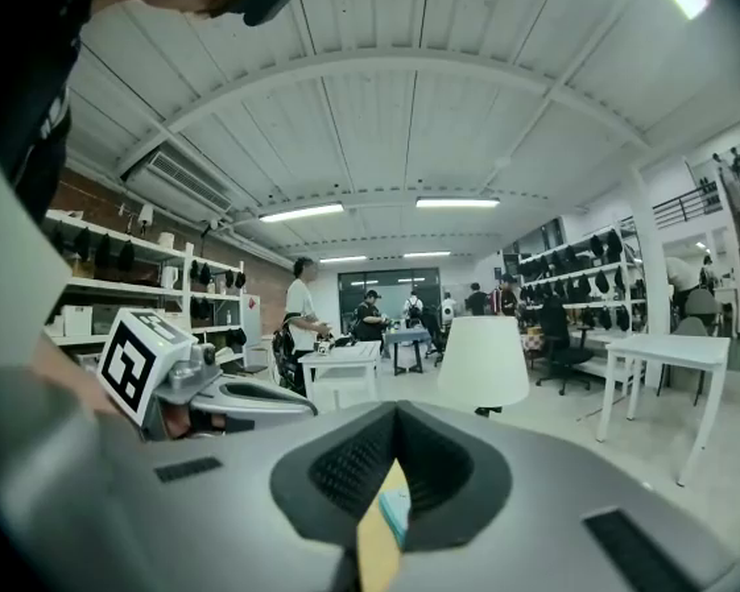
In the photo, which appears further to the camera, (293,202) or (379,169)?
(293,202)

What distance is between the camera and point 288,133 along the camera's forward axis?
171.4cm

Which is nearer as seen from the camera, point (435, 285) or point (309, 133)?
point (309, 133)

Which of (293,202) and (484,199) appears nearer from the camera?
(484,199)

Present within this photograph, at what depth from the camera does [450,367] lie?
395 millimetres

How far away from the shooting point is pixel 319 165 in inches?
89.04

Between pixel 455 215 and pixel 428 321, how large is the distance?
2.186m

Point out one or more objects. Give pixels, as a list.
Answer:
- pouch (392, 513)

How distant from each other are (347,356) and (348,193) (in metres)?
2.460

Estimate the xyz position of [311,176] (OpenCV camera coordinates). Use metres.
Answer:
(-0.810, -1.608, 2.454)

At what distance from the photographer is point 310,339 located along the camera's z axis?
5.728ft

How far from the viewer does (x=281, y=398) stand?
0.179m

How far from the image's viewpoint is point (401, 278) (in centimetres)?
486.3

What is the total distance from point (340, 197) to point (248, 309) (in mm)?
2329

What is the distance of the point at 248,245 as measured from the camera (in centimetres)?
374.5

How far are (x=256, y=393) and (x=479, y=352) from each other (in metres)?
0.372

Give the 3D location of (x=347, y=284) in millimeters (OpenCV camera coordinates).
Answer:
(-562, -297, 4977)

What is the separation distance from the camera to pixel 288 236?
173.09 inches
